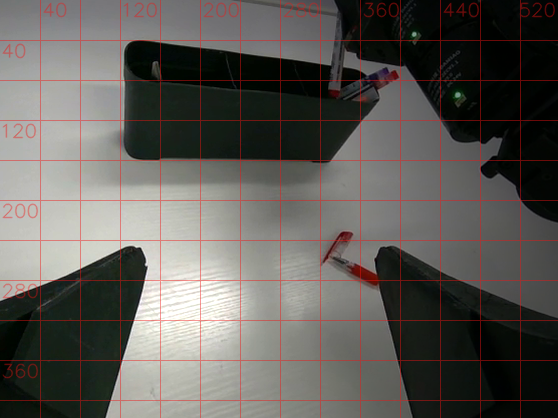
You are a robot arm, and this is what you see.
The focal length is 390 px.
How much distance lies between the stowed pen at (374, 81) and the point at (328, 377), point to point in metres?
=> 0.283 meters
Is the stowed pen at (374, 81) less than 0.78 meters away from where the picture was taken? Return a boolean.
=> true
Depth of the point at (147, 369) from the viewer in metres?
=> 0.275 meters
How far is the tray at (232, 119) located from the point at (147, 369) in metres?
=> 0.217 meters
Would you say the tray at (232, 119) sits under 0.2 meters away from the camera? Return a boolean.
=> false
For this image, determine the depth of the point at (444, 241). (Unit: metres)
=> 0.455 meters
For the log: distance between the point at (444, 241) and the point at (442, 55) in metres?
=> 0.273 meters
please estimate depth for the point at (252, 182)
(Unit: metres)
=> 0.404 meters
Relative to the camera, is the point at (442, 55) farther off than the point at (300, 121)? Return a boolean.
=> false
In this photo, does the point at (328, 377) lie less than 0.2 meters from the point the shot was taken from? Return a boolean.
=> false
